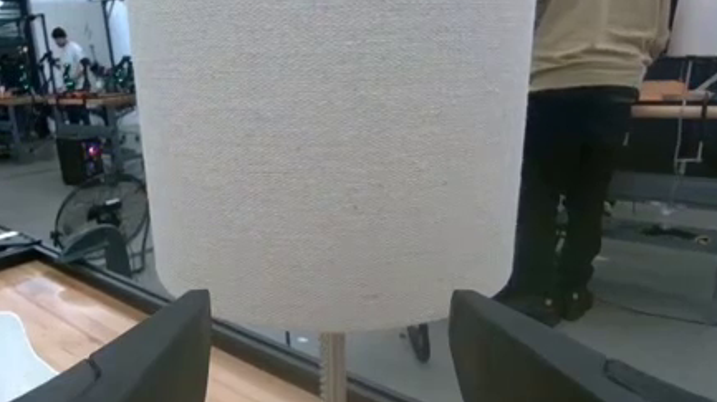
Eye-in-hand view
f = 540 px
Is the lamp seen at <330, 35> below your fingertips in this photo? No.
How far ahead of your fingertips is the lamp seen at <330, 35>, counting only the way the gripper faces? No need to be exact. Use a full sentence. Measured along the approach axis, the fingertips are short of the lamp seen at <330, 35> by 0.09m.
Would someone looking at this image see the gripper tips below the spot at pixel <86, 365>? No.
